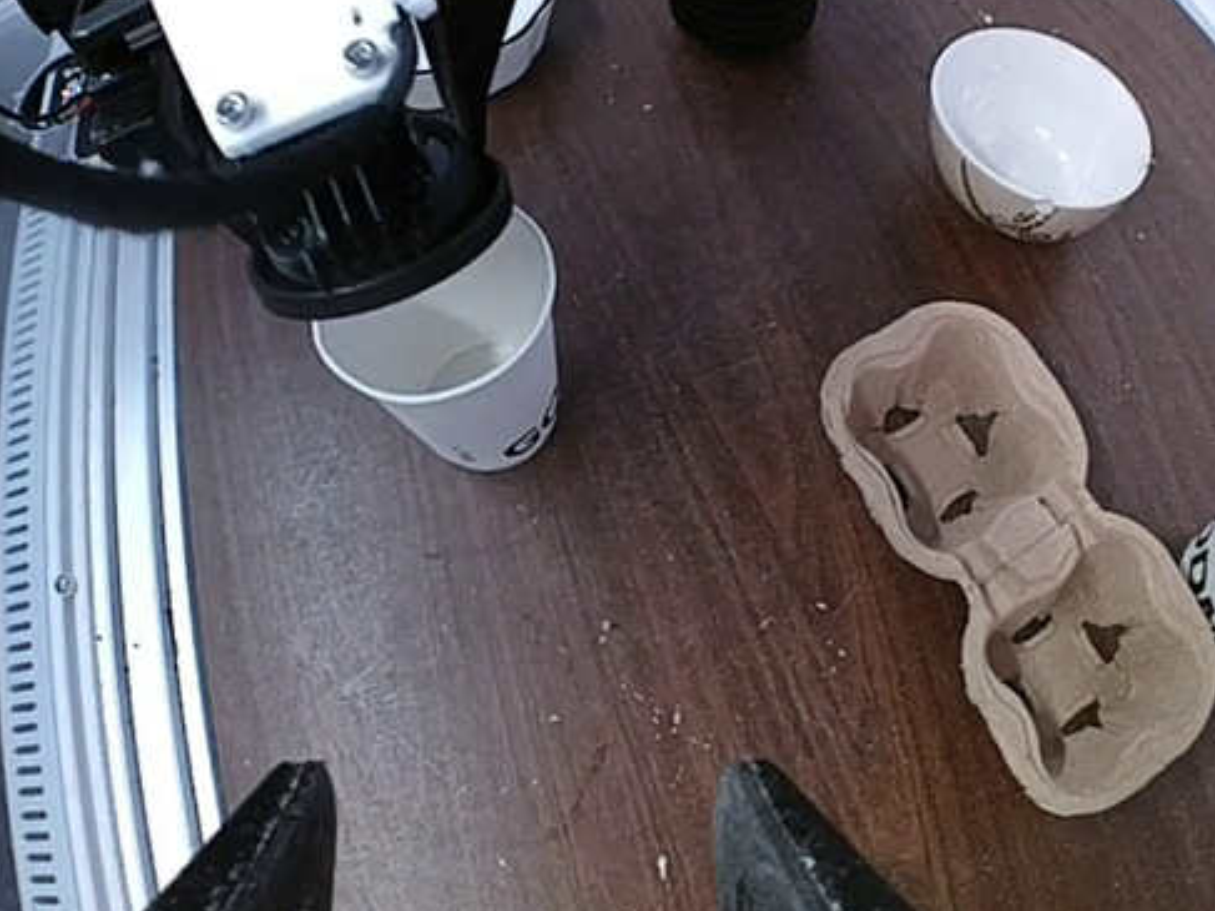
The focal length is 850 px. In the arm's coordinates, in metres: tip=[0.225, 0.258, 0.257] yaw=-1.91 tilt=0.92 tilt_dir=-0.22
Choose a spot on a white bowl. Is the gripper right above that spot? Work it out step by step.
White bowl: pixel (1036, 128)
Where the gripper would land: (617, 788)
Error right in the image ≈ 0.249 m
Error up in the image ≈ 0.288 m
Image right, in the arm's axes = (cos(yaw), sin(yaw)) = (cos(-1.91), sin(-1.91)) = (-0.333, -0.943)
Image up, in the arm's axes = (-sin(yaw), cos(yaw)) = (0.943, -0.333)
Move = error right × image right + error up × image up = 0.249 × (-0.333, -0.943) + 0.288 × (0.943, -0.333) = (0.189, -0.331) m
Target = tip + move = (0.225, 0.258) + (0.189, -0.331) = (0.414, -0.073) m
Length of the move = √(0.189² + (-0.331)²) = 0.381 m
Lined up (within 0.02 m)? 0.381 ≥ 0.02, so no
